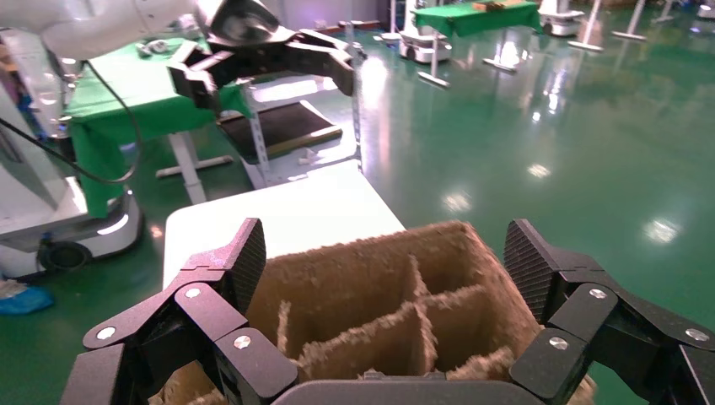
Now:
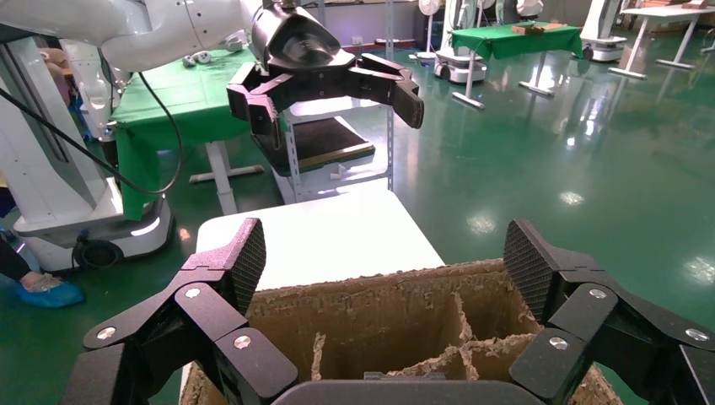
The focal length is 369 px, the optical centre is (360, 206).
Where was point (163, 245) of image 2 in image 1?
[133, 242]
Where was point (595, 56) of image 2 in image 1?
[555, 30]
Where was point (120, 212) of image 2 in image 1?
[84, 211]
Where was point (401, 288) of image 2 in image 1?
[361, 255]
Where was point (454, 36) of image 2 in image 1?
[417, 16]
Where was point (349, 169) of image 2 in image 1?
[317, 153]
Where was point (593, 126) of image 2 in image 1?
[556, 99]
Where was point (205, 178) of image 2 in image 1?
[172, 172]
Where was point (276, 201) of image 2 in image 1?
[247, 189]
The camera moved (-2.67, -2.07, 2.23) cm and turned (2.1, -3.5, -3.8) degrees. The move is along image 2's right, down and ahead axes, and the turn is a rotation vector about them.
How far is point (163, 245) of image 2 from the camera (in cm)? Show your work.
In image 1: (133, 242)
Lens distortion: small
With the camera's turn undone = (133, 242) rotated by (-2.1, 3.5, 3.8) degrees = (160, 240)
Parallax in y = 240 - 245 = -5 px, too small to triangulate
Depth by eye ≈ 193.8 cm
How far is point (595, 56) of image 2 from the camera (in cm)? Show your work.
In image 1: (555, 30)
Lens distortion: small
With the camera's turn undone = (555, 30) rotated by (-2.1, 3.5, 3.8) degrees = (593, 55)
Parallax in x = 593 - 595 = -2 px, too small to triangulate
Depth by eye ≈ 578.1 cm
